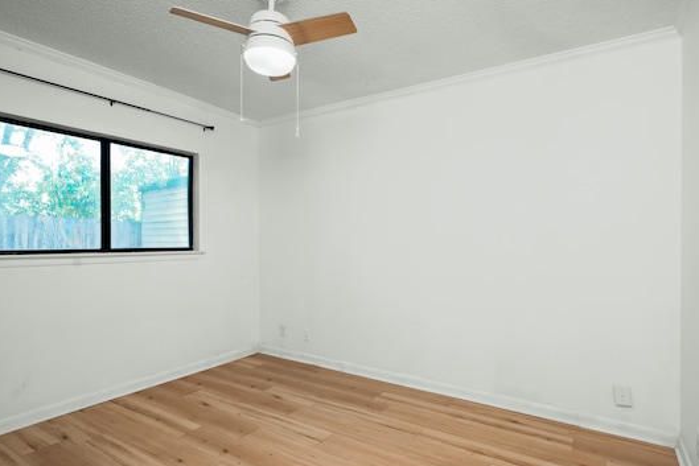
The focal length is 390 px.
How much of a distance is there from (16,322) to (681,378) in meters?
4.26

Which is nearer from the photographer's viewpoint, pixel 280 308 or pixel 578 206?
pixel 578 206

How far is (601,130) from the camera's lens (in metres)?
2.62

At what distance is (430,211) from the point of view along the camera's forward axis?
3.30 metres

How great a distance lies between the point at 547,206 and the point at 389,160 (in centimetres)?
138

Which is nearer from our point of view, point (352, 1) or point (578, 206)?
point (352, 1)

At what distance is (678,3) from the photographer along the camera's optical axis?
218cm

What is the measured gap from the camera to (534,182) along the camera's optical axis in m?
2.84

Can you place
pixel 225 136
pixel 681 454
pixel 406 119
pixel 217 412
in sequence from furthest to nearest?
pixel 225 136
pixel 406 119
pixel 217 412
pixel 681 454

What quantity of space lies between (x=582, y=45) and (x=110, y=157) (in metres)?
3.63

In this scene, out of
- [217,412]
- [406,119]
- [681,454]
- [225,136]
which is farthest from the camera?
[225,136]

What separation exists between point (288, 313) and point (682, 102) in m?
3.59

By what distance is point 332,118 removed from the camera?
3.90 meters

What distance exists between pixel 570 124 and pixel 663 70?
556 mm

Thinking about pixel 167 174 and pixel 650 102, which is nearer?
pixel 650 102

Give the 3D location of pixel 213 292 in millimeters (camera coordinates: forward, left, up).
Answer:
(3917, 1393, -614)

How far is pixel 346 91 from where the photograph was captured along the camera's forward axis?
351cm

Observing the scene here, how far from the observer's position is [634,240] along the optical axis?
8.18ft

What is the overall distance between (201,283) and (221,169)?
1184mm

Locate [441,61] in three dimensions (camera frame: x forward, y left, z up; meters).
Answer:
(2.90, -0.67, 1.25)

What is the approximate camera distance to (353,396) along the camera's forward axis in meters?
3.12

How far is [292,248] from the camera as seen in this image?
4.14 metres

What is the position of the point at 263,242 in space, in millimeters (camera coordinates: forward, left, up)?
(4370, 975, -113)
